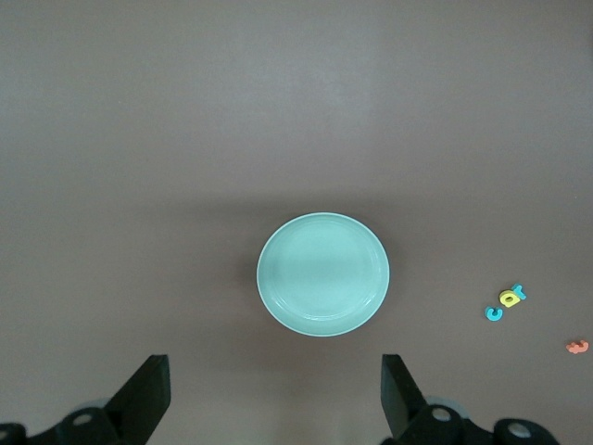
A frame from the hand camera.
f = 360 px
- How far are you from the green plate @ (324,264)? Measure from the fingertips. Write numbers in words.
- Fifteen inches.
